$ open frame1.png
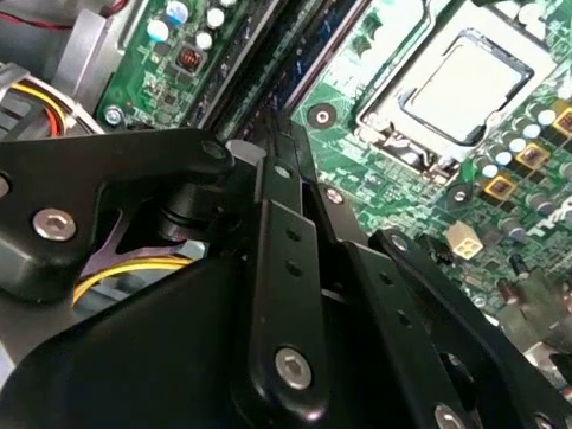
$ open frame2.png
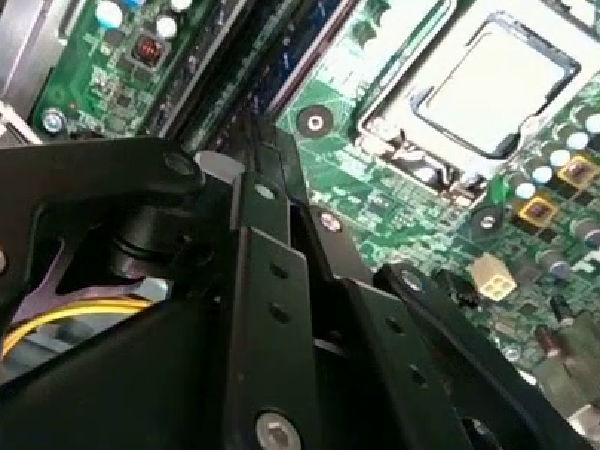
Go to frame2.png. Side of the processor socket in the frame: right.
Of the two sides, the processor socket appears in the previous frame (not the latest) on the right.
